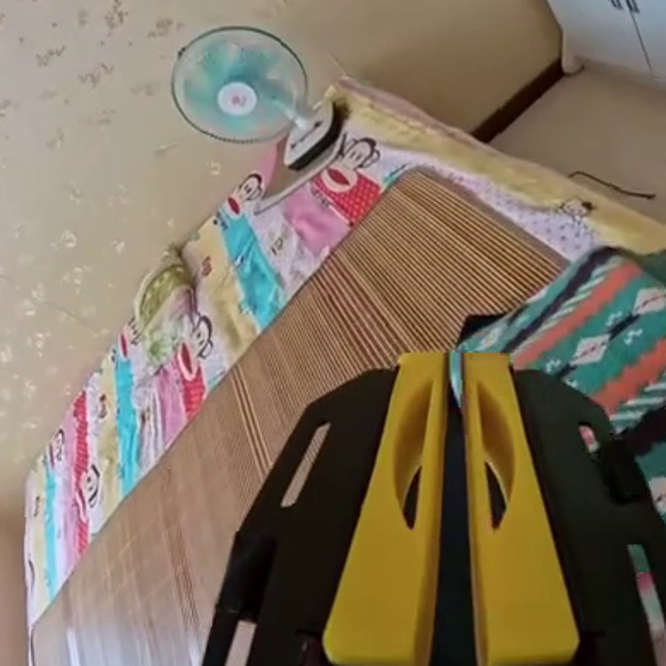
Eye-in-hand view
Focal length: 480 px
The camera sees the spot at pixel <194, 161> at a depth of 1.645 m.
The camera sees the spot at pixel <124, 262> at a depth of 1.766 m.
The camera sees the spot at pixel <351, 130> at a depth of 1.356 m.
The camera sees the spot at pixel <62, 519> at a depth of 1.668 m.
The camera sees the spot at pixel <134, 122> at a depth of 1.501 m.
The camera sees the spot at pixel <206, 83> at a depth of 1.246 m.
